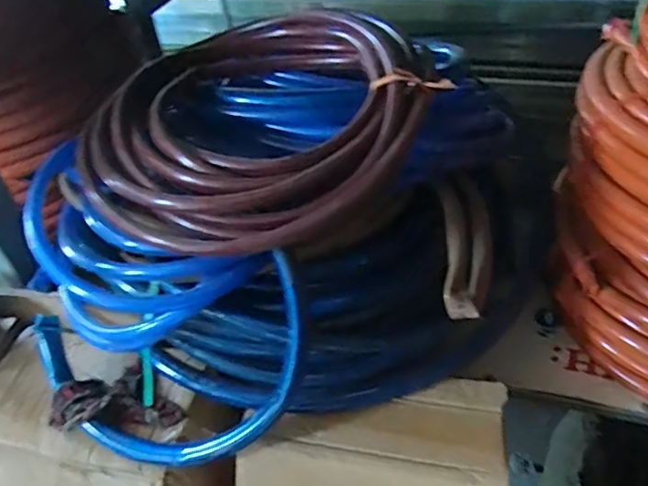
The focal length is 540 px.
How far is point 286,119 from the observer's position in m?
0.816

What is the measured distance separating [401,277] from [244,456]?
0.340 metres

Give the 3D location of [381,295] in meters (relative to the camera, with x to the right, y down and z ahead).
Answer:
(0.085, 0.078, 0.794)

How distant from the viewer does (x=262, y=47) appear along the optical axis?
0.882m

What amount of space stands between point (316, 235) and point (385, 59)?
257 mm

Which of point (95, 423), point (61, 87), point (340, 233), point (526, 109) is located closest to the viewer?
point (340, 233)

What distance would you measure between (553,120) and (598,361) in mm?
591

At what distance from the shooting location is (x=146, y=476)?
788mm

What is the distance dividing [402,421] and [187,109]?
55.1cm

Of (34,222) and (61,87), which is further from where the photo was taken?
(61,87)

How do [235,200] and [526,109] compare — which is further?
[526,109]

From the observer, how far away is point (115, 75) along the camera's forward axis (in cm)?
98.2

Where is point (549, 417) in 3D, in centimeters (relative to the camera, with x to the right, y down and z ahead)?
(56.6, 43.7, 136.3)

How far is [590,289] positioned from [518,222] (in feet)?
0.839

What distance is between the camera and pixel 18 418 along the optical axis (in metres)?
0.875

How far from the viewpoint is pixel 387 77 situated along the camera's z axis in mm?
705

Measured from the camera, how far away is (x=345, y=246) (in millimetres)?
756

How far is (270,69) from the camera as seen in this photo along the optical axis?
91.0 centimetres

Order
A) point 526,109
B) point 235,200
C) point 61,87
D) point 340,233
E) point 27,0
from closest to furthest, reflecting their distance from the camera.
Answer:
1. point 235,200
2. point 340,233
3. point 27,0
4. point 61,87
5. point 526,109

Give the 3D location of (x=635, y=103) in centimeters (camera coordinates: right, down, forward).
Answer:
(45.7, -20.5, 79.3)

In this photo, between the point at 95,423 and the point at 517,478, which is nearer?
the point at 95,423

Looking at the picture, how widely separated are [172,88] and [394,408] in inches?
22.19

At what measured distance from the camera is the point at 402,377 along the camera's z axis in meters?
0.781
